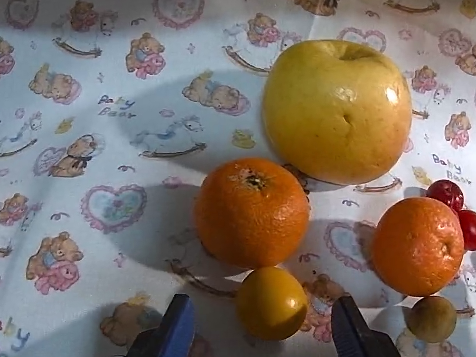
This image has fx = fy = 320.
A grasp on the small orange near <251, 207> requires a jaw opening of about 1.8in.
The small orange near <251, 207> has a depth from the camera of 4.9in.
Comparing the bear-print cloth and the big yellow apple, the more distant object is the bear-print cloth.
